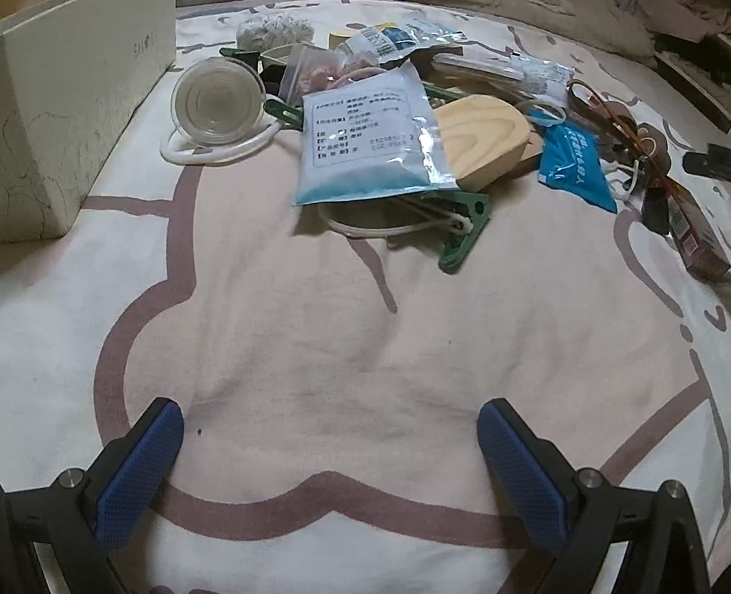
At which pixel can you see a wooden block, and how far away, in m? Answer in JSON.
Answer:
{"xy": [481, 144], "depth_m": 0.155}

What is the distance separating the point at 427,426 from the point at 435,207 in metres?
0.090

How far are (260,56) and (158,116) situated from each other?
3.89 inches

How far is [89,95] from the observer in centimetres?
13.0

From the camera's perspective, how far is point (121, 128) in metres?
0.188

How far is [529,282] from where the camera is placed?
0.465 feet

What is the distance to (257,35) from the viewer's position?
0.254m

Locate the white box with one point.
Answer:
(15, 139)

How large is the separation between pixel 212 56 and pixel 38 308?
12.29 inches

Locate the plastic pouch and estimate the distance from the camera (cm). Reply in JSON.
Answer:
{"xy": [366, 139], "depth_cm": 15.0}

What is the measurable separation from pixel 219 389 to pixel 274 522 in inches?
1.73

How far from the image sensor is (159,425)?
80 millimetres

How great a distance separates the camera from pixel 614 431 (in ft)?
0.338

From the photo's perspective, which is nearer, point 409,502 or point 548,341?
point 409,502

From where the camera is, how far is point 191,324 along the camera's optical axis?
0.111m

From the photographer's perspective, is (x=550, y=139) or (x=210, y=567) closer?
(x=210, y=567)

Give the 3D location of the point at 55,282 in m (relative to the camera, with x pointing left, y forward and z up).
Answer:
(0.134, 0.111, 0.007)

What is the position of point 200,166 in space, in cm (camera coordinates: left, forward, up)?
(8.6, 16.5, 7.0)

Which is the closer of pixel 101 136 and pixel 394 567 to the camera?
pixel 394 567

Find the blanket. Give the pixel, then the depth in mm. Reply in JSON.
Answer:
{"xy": [274, 323], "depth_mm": 116}

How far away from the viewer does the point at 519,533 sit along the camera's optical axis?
82 mm
